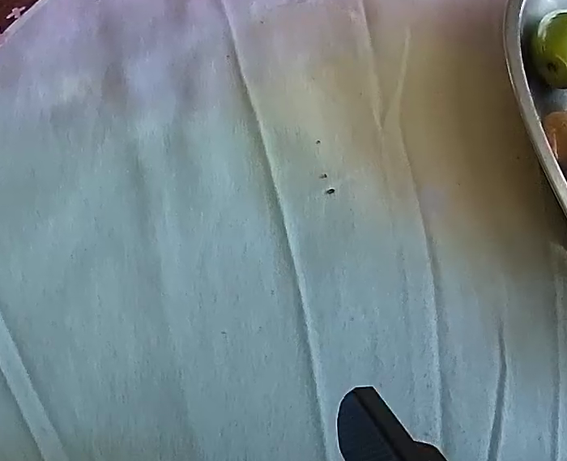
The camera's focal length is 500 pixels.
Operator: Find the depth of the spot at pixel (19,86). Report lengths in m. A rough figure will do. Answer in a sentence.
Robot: The spot at pixel (19,86) has a depth from the camera of 0.20 m.
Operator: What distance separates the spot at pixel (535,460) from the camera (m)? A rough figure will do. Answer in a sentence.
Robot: The camera depth at the spot at pixel (535,460) is 0.15 m.
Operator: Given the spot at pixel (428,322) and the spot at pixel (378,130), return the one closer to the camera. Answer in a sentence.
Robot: Between the spot at pixel (428,322) and the spot at pixel (378,130), the lens is nearest to the spot at pixel (428,322).
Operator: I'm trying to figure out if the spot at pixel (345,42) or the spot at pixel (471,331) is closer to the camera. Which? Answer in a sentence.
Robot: Of the spot at pixel (345,42) and the spot at pixel (471,331), the one in front from the camera's view is the spot at pixel (471,331).
